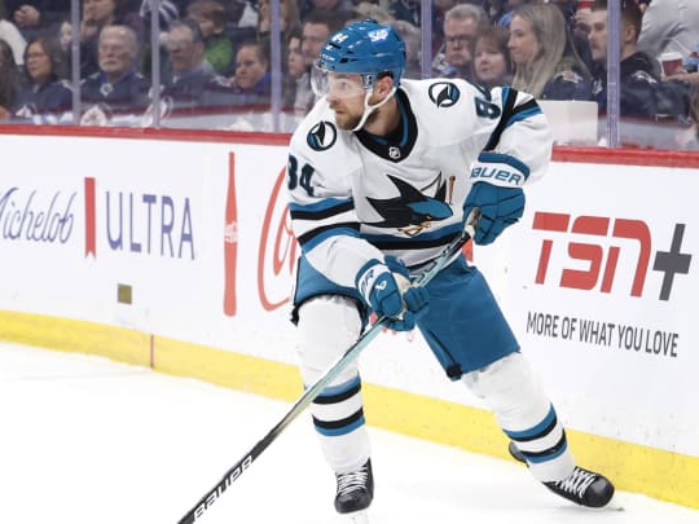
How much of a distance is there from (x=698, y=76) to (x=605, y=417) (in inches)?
36.7

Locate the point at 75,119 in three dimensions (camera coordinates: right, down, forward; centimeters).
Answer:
(-115, -60, 1298)

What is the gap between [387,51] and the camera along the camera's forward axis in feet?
22.6

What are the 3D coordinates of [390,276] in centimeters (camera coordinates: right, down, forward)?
(9, 3, 664)

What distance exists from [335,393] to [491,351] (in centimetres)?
45

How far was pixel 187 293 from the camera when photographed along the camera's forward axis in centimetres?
1157

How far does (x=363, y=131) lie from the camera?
711 centimetres

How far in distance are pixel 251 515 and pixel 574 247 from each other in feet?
4.13

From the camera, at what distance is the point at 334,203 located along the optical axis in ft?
22.5

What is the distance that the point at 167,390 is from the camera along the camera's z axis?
1113 cm

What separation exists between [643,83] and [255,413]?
7.69ft

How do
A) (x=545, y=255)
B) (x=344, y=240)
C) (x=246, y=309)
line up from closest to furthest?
(x=344, y=240) < (x=545, y=255) < (x=246, y=309)

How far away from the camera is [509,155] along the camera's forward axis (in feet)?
23.4

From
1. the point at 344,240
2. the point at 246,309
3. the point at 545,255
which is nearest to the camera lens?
the point at 344,240

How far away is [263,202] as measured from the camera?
424 inches

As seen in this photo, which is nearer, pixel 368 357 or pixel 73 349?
pixel 368 357

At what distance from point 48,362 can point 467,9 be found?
11.1ft

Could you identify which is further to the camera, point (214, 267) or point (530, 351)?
point (214, 267)

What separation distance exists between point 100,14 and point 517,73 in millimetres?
3753

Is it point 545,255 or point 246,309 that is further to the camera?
point 246,309

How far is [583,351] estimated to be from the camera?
8.25 meters

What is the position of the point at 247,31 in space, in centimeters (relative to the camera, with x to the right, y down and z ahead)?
(-37, -85, 1137)

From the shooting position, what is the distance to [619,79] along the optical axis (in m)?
8.63
